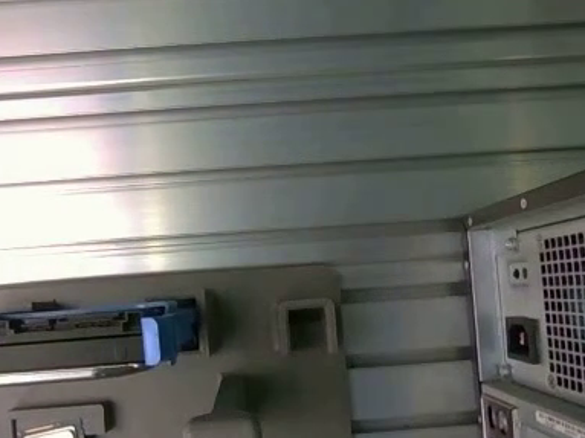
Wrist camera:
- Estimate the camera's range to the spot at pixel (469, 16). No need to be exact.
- 396 millimeters
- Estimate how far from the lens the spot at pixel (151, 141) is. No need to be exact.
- 372 millimeters
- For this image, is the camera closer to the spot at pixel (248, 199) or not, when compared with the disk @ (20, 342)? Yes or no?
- no
